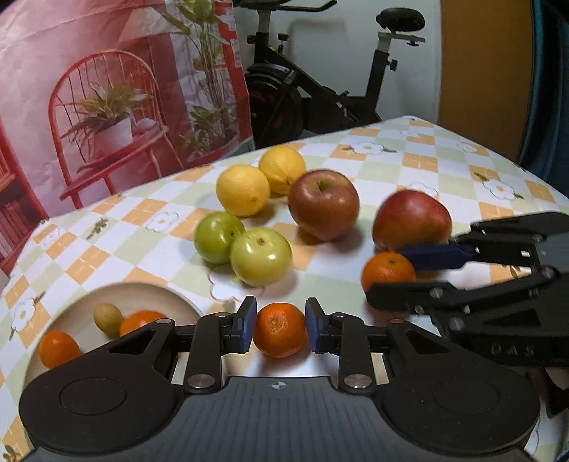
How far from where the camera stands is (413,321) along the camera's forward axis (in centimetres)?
17.3

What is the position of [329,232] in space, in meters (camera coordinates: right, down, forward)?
(0.042, -0.006, 0.228)

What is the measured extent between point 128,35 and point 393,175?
0.884 meters

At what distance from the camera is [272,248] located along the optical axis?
0.200 meters

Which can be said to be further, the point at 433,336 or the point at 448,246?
the point at 448,246

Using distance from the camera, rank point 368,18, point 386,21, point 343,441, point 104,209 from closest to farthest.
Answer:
point 343,441 < point 104,209 < point 386,21 < point 368,18

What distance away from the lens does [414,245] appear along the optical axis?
0.602 feet

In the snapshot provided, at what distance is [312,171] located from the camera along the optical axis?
9.22 inches

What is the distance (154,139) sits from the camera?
32.29 inches

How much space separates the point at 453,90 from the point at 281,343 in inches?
34.61

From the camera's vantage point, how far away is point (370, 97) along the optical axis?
3.334 ft

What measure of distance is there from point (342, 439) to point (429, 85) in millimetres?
1516

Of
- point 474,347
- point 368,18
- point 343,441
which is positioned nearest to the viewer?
point 343,441

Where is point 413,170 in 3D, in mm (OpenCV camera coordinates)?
(188, -98, 334)

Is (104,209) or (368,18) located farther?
(368,18)

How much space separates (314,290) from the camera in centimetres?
21.1

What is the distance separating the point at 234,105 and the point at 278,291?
1156mm

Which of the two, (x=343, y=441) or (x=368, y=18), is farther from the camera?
(x=368, y=18)

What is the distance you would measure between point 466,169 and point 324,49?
1.273 meters

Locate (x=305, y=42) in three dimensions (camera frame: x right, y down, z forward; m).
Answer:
(0.142, -1.112, 1.203)

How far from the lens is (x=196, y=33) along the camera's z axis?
2.596ft

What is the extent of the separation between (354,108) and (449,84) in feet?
1.739

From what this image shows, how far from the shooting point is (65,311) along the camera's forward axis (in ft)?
0.591
